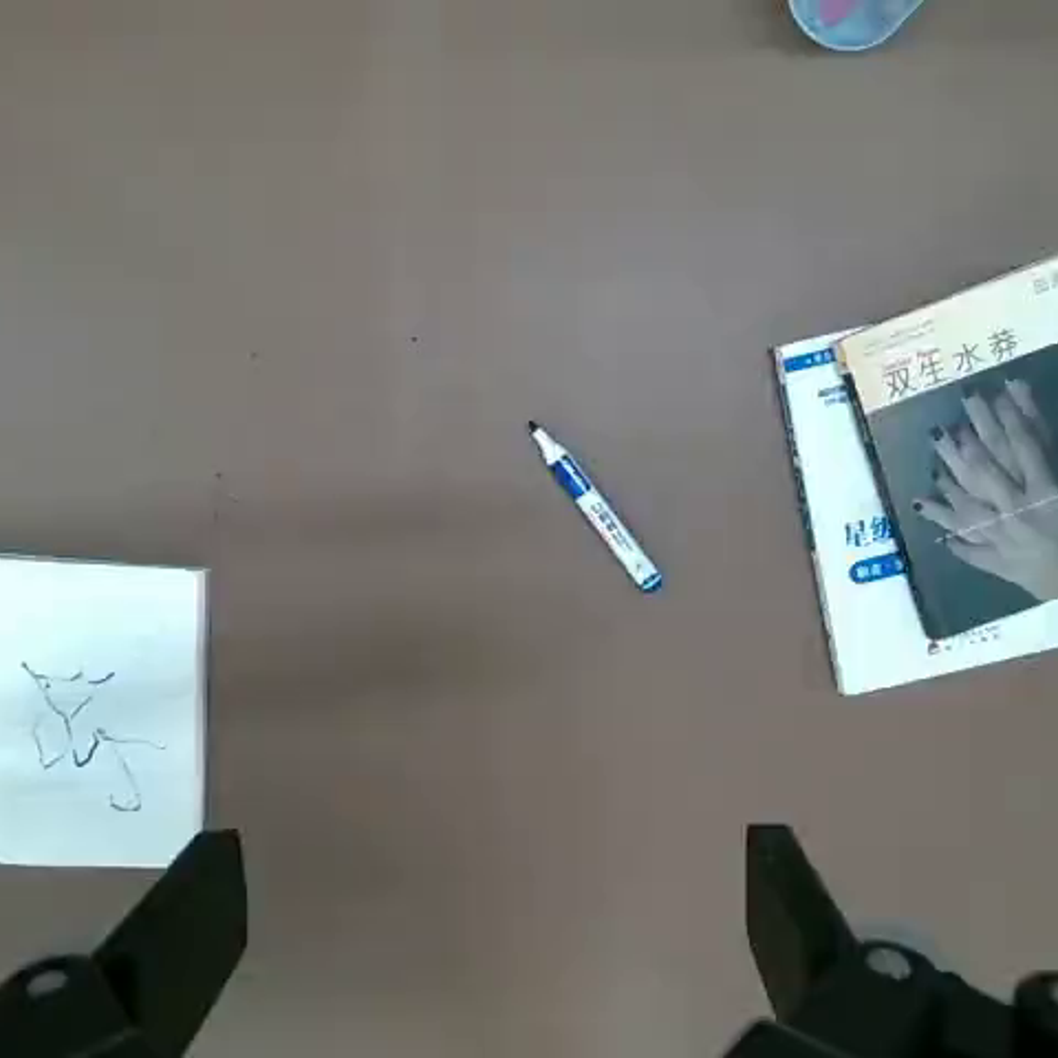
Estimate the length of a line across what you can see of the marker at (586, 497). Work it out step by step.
True span ≈ 13.5 cm
Endpoints: (529, 422), (655, 587)
Span in the image = √((655 - 529)² + (587 - 422)²) = 208 px
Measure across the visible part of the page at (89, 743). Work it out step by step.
True span ≈ 20.6 cm
Endpoints: (89, 565), (89, 865)
Span in the image = 865 - 565 = 300 px
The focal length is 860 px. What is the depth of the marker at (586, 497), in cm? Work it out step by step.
Distance = focal length · true span / span in the image = 860 · 13.5 / 208 = 55.8 cm
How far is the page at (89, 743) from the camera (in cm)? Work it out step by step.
Distance = focal length · true span / span in the image = 860 · 20.6 / 300 = 59.1 cm
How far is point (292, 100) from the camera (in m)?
0.522
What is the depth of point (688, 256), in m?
0.541
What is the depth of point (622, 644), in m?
0.576
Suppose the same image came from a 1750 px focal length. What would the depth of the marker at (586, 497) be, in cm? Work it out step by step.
Distance = focal length · true span / span in the image = 1750 · 13.5 / 208 = 113.6 cm
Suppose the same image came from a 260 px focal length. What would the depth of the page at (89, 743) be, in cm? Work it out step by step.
Distance = focal length · true span / span in the image = 260 · 20.6 / 300 = 17.9 cm
